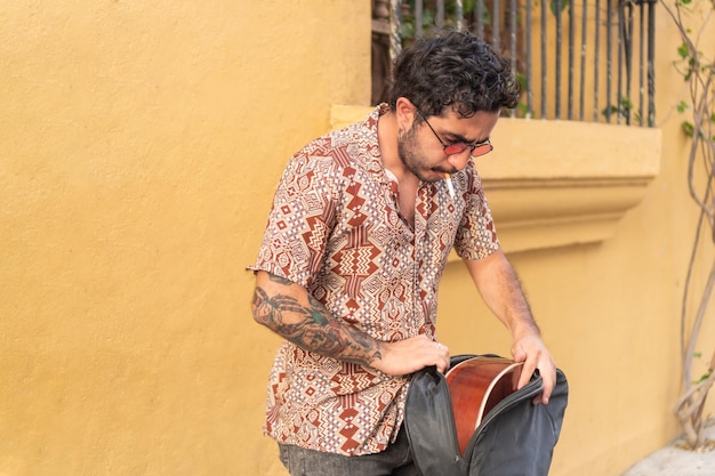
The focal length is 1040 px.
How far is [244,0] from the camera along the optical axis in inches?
122

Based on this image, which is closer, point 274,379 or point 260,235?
point 274,379

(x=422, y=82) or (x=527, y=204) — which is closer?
(x=422, y=82)

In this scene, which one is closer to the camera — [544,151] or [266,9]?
[266,9]

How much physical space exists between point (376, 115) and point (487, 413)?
0.72 m

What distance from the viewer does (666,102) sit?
5309 mm

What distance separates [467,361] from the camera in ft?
7.77

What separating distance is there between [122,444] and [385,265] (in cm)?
104

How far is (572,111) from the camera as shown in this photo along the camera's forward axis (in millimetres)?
4621

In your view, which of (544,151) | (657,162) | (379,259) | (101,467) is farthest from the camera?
(657,162)

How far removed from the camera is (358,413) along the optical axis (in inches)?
88.6

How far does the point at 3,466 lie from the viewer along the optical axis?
2.61 meters

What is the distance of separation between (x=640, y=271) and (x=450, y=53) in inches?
129

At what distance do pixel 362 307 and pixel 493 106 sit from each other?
53 cm

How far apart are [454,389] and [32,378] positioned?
1109 mm

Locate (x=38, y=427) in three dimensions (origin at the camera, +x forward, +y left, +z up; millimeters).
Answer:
(2664, 818, -486)

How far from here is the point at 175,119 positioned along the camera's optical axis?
9.54ft

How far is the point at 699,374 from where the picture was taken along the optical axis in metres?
6.02

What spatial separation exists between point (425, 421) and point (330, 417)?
0.21 metres

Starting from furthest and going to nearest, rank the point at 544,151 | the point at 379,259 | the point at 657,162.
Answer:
1. the point at 657,162
2. the point at 544,151
3. the point at 379,259

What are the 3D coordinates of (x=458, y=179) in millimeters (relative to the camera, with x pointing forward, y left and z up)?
(2510, -244, 141)

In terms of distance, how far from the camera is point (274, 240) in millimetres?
2141

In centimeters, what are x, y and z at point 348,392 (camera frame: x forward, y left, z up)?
(227, 2, -34)
